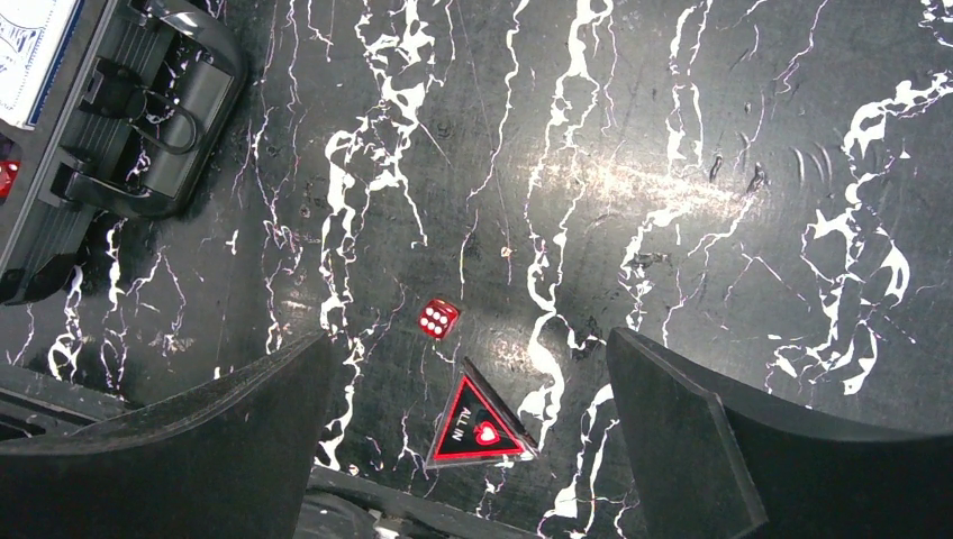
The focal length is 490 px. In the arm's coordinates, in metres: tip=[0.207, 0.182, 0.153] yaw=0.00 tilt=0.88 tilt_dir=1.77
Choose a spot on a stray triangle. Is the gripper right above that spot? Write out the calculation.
Stray triangle: at (484, 437)
Where the gripper would land: (518, 299)
Gap right in the image ≈ -0.020 m
Gap up in the image ≈ -0.081 m
Image right, in the arm's axes = (cos(yaw), sin(yaw)) = (cos(0.00), sin(0.00)) = (1.000, 0.000)
Image up, in the arm's axes = (-sin(yaw), cos(yaw)) = (0.000, 1.000)
Move = gap right × image right + gap up × image up = -0.020 × (1.000, 0.000) + (-0.081) × (0.000, 1.000) = (-0.020, -0.081) m
Target = tip + move = (0.207, 0.182) + (-0.020, -0.081) = (0.187, 0.101) m
Length of the move = √((-0.020)² + (-0.081)²) = 0.083 m
Lined up (within 0.02 m)? 0.083 ≥ 0.02, so no
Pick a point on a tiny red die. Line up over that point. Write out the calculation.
Tiny red die: at (438, 317)
Where the gripper would land: (518, 299)
Gap right in the image ≈ -0.044 m
Gap up in the image ≈ -0.009 m
Image right, in the arm's axes = (cos(yaw), sin(yaw)) = (cos(0.00), sin(0.00)) = (1.000, 0.000)
Image up, in the arm's axes = (-sin(yaw), cos(yaw)) = (0.000, 1.000)
Move = gap right × image right + gap up × image up = -0.044 × (1.000, 0.000) + (-0.009) × (0.000, 1.000) = (-0.044, -0.009) m
Target = tip + move = (0.207, 0.182) + (-0.044, -0.009) = (0.163, 0.173) m
Length of the move = √((-0.044)² + (-0.009)²) = 0.045 m
Lined up to begin with (within 0.02 m)? 0.045 ≥ 0.02, so no
